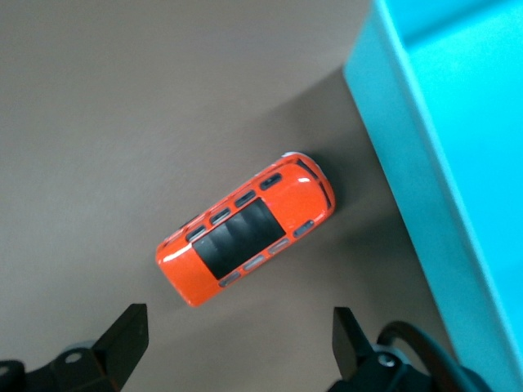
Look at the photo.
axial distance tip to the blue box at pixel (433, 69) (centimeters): 7.6
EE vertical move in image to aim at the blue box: up
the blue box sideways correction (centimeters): right by 13.3
